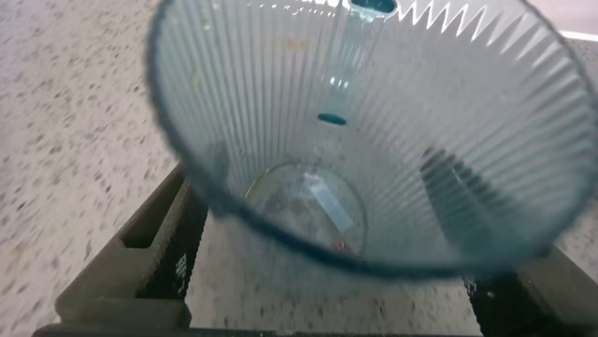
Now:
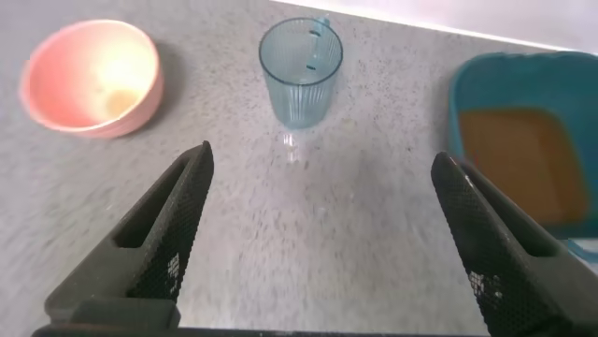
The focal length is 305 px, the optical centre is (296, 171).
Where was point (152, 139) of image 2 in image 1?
out of view
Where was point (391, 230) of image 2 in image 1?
out of view
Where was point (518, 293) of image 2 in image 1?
on the gripper
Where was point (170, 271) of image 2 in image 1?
on the gripper
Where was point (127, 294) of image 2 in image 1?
on the gripper
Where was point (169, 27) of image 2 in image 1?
out of view
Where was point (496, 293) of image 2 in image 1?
on the gripper
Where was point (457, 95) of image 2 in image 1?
out of view
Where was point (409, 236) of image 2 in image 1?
out of view
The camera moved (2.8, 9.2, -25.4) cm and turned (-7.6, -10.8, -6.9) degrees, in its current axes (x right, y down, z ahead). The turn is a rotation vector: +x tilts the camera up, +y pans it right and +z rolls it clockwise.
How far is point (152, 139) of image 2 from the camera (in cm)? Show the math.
In image 1: out of view, so can't triangulate
Depth by eye ≈ 38.9 cm
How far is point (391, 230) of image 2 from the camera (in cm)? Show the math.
In image 1: out of view, so can't triangulate
Depth by eye ≈ 35.1 cm
